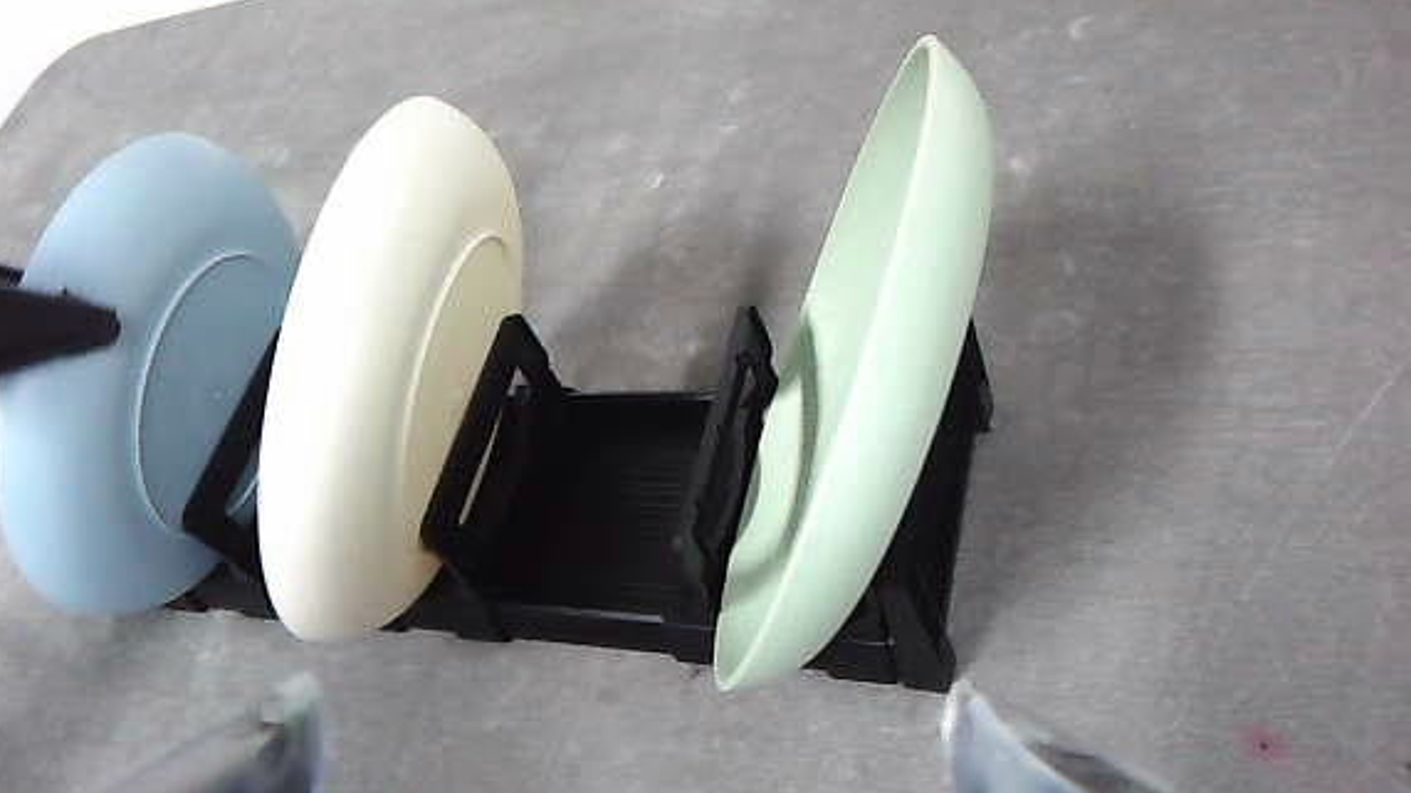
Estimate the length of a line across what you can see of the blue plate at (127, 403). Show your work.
Real size ~ 18.7 cm
Edge pixels: (71, 608), (194, 137)
Size in the image = sqrt((194 - 71)**2 + (608 - 137)**2) = 487 px
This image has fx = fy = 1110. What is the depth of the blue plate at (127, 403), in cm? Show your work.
Distance = focal length * real size / size in the image = 1110 * 18.7 / 487 = 42.6 cm
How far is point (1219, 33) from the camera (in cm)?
47.7
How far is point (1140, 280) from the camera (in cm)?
42.8
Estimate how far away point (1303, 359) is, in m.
0.386
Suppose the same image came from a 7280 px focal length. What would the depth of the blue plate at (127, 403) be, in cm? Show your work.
Distance = focal length * real size / size in the image = 7280 * 18.7 / 487 = 279.5 cm
